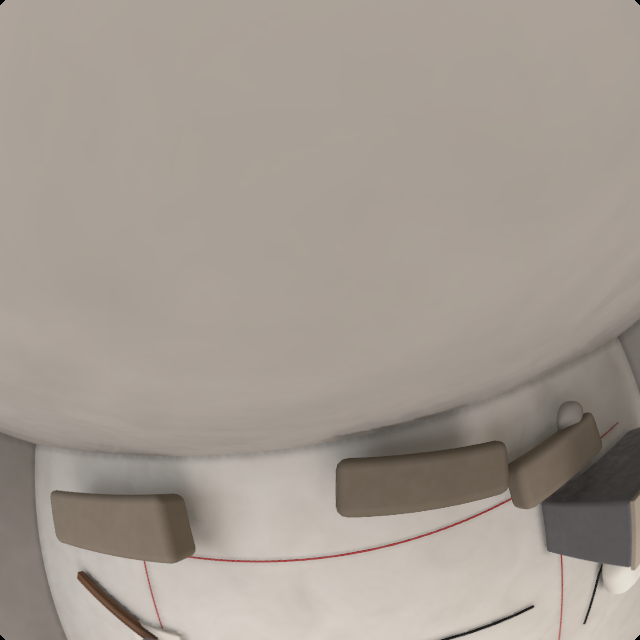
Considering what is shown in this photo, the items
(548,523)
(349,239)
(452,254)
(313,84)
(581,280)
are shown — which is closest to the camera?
(313,84)

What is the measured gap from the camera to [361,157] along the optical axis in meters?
0.09

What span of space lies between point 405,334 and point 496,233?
0.417 feet

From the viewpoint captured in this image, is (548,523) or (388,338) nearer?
(388,338)

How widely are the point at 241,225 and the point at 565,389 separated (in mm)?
1680

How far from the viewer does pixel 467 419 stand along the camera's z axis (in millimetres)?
1025

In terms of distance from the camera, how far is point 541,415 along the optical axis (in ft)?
3.17

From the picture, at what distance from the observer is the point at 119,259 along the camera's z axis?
11.0cm

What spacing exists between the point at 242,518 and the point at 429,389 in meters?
0.96

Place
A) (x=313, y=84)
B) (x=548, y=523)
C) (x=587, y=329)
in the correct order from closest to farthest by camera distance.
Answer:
(x=313, y=84) < (x=587, y=329) < (x=548, y=523)

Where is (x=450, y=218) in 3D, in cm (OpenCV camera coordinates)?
(7.0, -5.4, 12.7)

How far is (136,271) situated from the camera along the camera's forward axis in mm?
120

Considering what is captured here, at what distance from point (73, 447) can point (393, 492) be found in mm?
1541

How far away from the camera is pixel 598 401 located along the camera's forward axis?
0.92 metres

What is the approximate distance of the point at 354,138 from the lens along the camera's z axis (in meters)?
0.09

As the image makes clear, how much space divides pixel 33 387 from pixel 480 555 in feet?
4.92

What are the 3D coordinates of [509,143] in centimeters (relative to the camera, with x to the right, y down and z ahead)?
(8.9, -8.3, 8.6)

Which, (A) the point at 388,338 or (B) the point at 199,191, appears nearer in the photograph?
(B) the point at 199,191

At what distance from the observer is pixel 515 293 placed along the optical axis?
0.699ft

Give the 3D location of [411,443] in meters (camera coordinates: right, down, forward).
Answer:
(0.382, 0.516, 1.007)

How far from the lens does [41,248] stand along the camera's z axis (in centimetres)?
8.4

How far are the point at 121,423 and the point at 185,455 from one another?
76.0cm

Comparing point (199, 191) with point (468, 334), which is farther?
point (468, 334)
